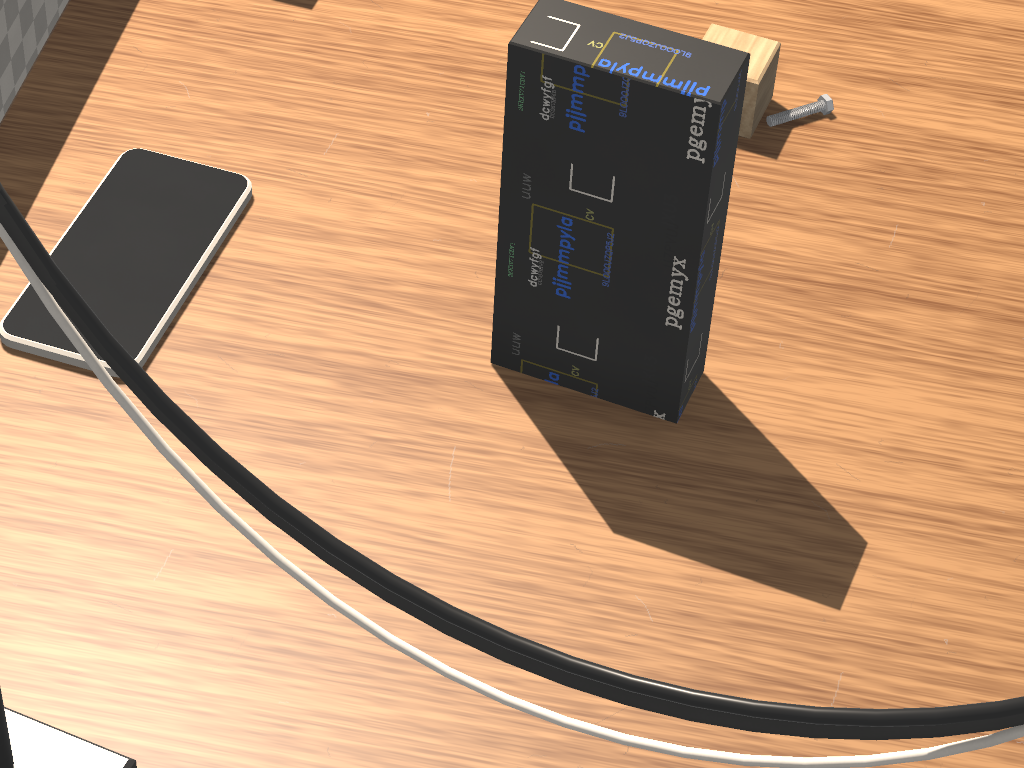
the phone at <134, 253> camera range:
112.2 cm.
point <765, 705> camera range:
68.6 cm.
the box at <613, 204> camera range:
99.6 cm.
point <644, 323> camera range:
103.5 cm.
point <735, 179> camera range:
119.3 cm.
